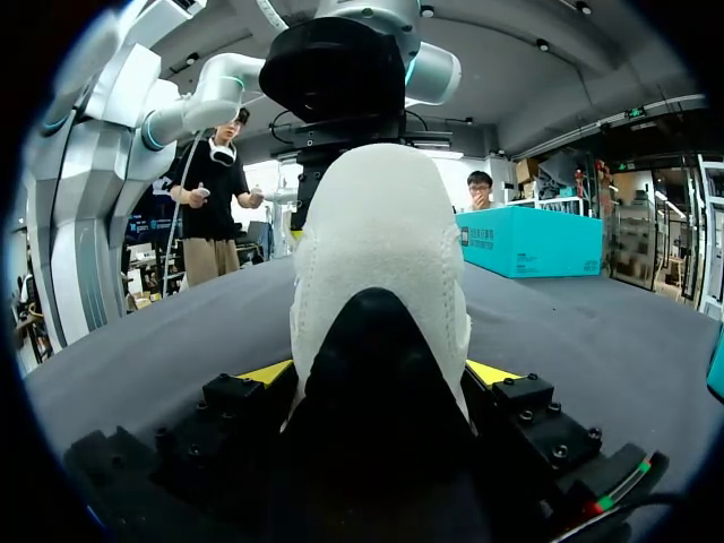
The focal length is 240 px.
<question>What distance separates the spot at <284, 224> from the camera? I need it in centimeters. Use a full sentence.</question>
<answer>The distance from the camera to the spot at <284, 224> is 208.5 centimeters.</answer>
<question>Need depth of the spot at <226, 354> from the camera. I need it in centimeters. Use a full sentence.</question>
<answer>From where the picture was taken, the spot at <226, 354> is about 15.8 centimeters away.</answer>
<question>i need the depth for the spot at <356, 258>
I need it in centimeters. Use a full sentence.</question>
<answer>Relative to the camera, the spot at <356, 258> sits at a depth of 7.9 centimeters.</answer>
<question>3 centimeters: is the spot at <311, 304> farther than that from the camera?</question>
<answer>Yes.</answer>
